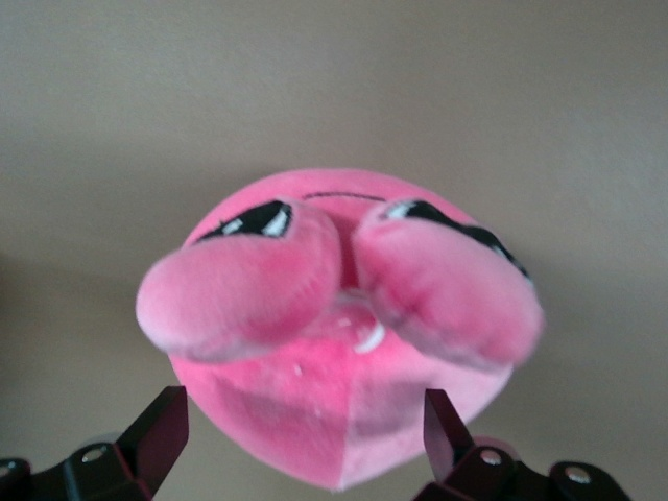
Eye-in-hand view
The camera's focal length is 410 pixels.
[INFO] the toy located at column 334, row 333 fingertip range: 1.4 in
